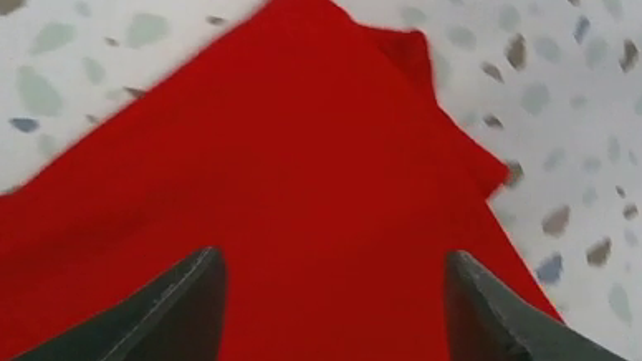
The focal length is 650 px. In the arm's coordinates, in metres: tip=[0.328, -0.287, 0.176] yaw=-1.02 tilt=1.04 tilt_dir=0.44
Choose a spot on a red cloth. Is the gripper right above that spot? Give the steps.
Red cloth: pixel (300, 151)
Spot straight below the gripper: (280, 270)
Error right in the picture ≈ 0.007 m
Error up in the picture ≈ 0.054 m
Picture right, in the arm's axes = (cos(yaw), sin(yaw)) = (cos(-1.02), sin(-1.02)) = (0.523, -0.852)
Picture up, in the arm's axes = (-sin(yaw), cos(yaw)) = (0.852, 0.523)
Move = error right × picture right + error up × picture up = 0.007 × (0.523, -0.852) + 0.054 × (0.852, 0.523) = (0.050, 0.022) m
Target = tip + move = (0.328, -0.287) + (0.050, 0.022) = (0.378, -0.265) m
Distance to move = √(0.050² + 0.022²) = 0.055 m
Lined up (within 0.02 m)? 0.055 ≥ 0.02, so no
